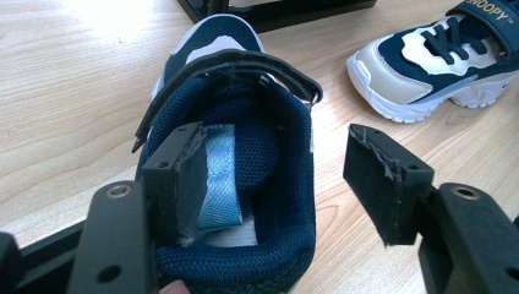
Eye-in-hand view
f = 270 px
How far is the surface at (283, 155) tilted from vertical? Approximately 3 deg.
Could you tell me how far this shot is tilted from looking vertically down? Approximately 33 deg.
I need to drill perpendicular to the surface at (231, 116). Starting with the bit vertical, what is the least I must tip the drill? Approximately 43 deg.
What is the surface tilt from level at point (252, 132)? Approximately 17 deg.
